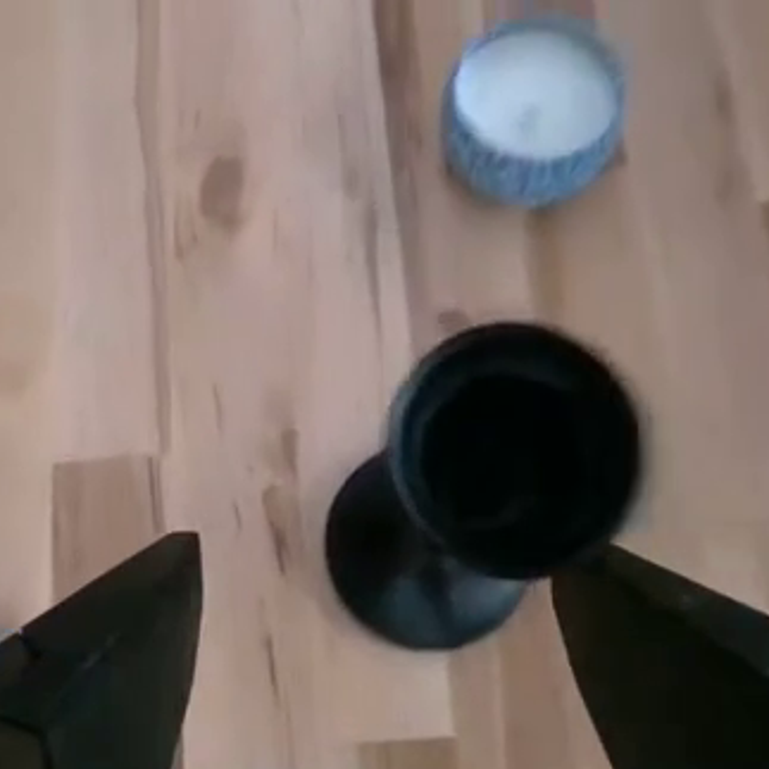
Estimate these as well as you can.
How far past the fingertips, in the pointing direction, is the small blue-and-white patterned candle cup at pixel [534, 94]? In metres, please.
~0.20 m

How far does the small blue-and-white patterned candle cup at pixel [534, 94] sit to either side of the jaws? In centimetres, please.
6 cm to the right

